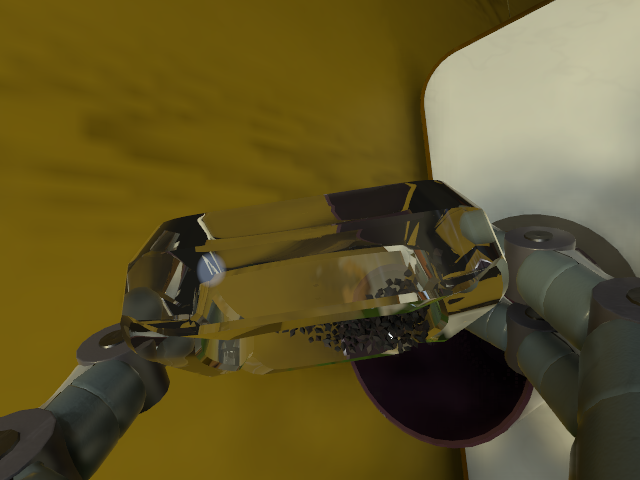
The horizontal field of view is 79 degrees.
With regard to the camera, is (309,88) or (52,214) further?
(309,88)

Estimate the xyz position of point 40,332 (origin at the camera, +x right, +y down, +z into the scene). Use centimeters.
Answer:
(-10.5, 3.5, 14.7)

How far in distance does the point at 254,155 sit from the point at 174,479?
16.7 cm

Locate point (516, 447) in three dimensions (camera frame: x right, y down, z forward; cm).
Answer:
(14.5, 15.3, 28.7)

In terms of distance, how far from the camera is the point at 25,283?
145 mm

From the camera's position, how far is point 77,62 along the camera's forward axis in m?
0.168

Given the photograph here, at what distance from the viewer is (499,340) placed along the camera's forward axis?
4.43 inches

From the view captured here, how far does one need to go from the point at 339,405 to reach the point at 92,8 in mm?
250

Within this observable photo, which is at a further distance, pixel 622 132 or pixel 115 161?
pixel 622 132

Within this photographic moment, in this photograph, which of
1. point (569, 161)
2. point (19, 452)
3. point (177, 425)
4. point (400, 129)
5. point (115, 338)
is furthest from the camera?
point (400, 129)

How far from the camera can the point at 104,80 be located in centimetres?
17.5

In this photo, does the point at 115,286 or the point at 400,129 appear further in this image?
the point at 400,129

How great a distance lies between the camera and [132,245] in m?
0.174

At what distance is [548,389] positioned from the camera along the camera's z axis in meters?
0.090

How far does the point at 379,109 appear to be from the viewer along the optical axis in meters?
0.324

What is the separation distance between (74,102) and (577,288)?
19.2cm

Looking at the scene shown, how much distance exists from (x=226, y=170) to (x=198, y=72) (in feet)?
0.178

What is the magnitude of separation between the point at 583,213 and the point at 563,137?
55 mm

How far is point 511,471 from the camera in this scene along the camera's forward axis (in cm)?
28.9

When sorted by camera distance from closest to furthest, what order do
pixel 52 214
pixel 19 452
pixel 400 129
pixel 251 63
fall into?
pixel 19 452
pixel 52 214
pixel 251 63
pixel 400 129

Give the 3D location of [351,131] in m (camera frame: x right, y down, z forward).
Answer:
(0.024, -0.082, 0.294)

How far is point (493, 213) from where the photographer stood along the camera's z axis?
30.3 centimetres

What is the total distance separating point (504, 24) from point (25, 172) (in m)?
0.329
